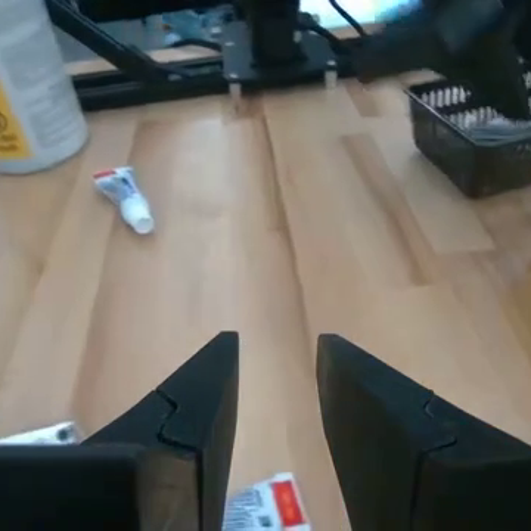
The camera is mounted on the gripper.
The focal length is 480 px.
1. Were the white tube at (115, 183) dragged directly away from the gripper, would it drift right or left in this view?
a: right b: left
b
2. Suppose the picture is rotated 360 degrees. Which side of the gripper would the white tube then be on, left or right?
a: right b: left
b
